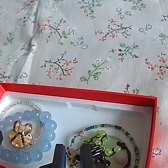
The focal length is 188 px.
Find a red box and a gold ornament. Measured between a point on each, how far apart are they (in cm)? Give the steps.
Red box: at (73, 91), depth: about 19.5 cm
Gold ornament: at (20, 135), depth: about 18.9 cm
Offset in the image plane: about 7.2 cm
Depth offset = 19.5 - 18.9 = 0.6 cm
Straight-line distance = sqrt(offset in the image plane^2 + depth offset^2) = sqrt(7.2^2 + 0.6^2) = 7.2 cm
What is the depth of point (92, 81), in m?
0.26
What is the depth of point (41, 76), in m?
0.29
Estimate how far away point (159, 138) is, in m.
0.19
